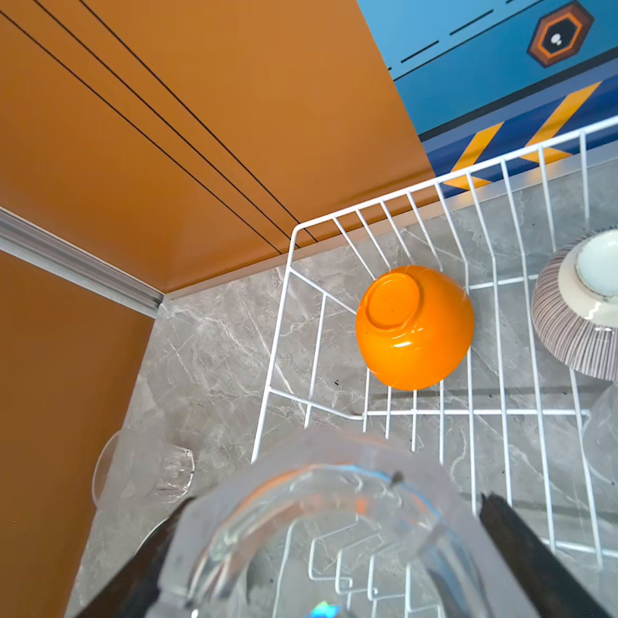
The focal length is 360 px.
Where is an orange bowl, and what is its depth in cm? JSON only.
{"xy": [416, 316], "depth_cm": 30.1}
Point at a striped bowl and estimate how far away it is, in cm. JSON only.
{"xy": [605, 337], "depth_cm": 23.6}
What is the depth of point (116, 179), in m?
0.479
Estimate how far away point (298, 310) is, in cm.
49.5
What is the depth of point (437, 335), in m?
0.301
